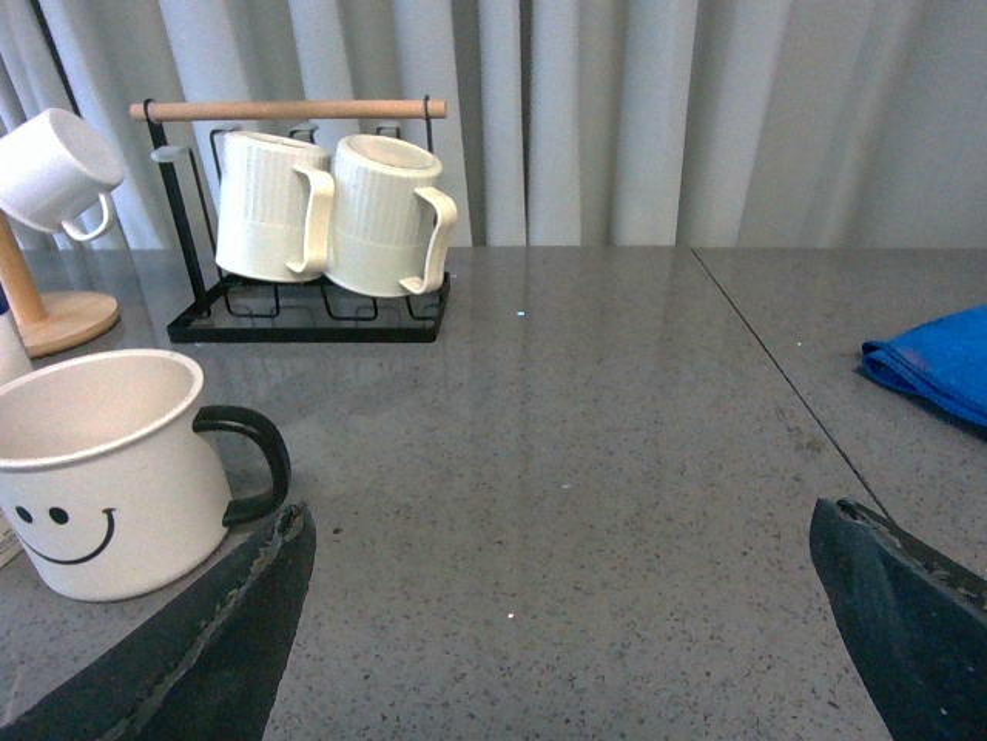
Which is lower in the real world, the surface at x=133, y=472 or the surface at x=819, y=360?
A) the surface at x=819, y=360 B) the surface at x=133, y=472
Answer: A
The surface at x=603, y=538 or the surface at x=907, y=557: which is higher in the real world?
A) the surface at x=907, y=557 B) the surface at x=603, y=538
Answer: A
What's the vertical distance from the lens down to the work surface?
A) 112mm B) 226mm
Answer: B
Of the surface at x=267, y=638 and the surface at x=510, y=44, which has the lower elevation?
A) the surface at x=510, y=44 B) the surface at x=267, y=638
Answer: B
